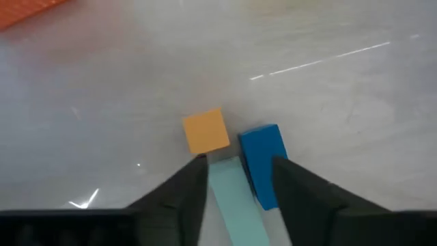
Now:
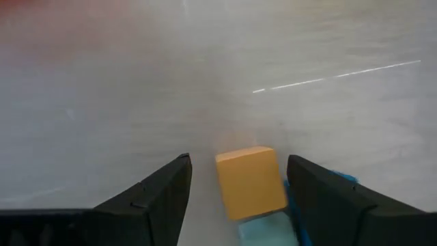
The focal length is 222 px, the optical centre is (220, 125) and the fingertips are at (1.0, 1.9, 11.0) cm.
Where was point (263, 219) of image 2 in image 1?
[226, 163]
